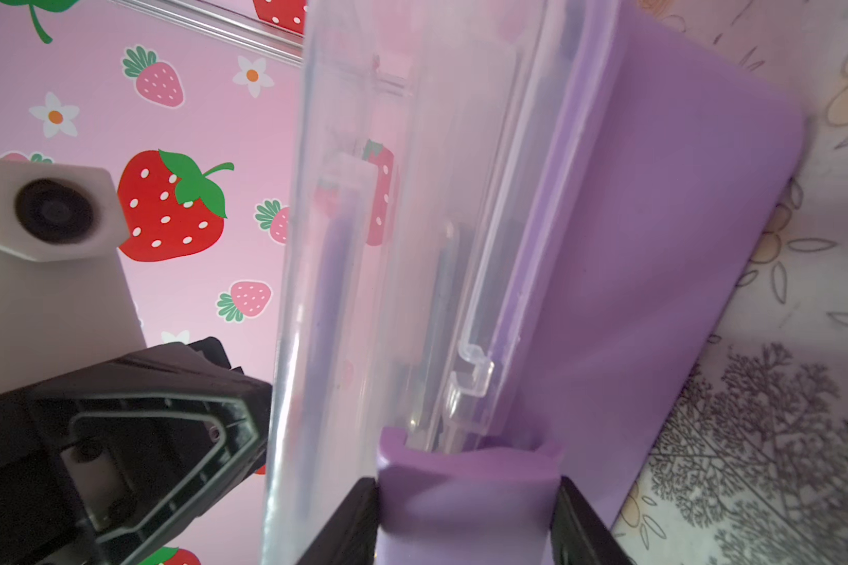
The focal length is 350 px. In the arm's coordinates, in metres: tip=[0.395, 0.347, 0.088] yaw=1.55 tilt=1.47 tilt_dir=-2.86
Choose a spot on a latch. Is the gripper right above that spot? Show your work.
Latch: pixel (466, 481)
Where the gripper would land: (675, 523)
Error right in the image ≈ 0.014 m, after correcting for the viewing angle (in raw pixels, the point is left of the landing spot)
Error up in the image ≈ -0.001 m
Image right, in the arm's axes = (cos(yaw), sin(yaw)) = (cos(1.55), sin(1.55)) = (0.021, 1.000)
Image up, in the arm's axes = (-sin(yaw), cos(yaw)) = (-1.000, 0.021)
Move = error right · image right + error up · image up = 0.014 · (0.021, 1.000) + (-0.001) · (-1.000, 0.021) = (0.001, 0.014) m
New position = tip + move = (0.395, 0.347) + (0.001, 0.014) = (0.396, 0.361) m
Length of the move = √(0.001² + 0.014²) = 0.014 m
Lined up (within 0.02 m)? 0.014 < 0.02, so yes
